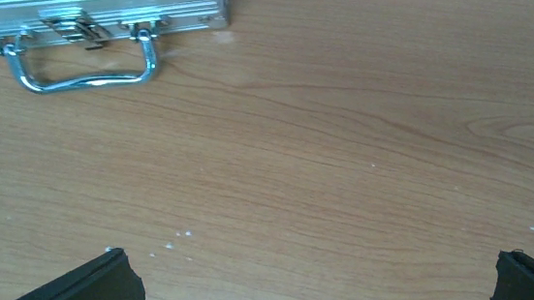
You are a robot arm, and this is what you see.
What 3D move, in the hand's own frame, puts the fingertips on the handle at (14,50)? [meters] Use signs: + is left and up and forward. (0.213, 0.012, 0.189)
